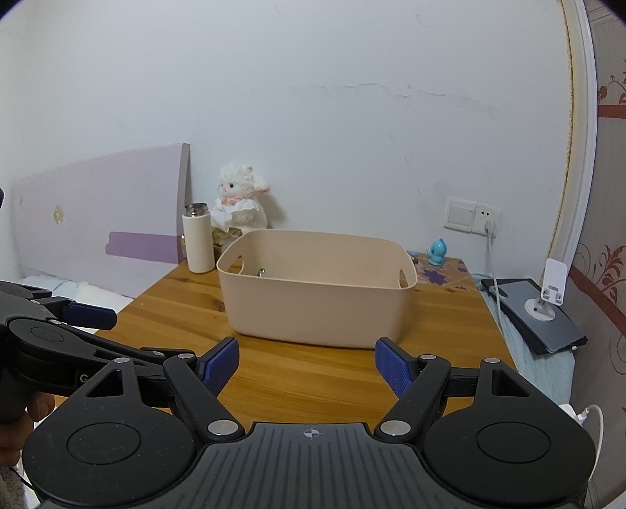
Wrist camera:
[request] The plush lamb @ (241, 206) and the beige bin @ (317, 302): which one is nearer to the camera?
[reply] The beige bin
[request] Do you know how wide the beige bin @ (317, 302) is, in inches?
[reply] 10.7 inches
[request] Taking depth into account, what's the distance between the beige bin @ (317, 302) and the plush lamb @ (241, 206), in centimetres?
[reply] 44.9 centimetres
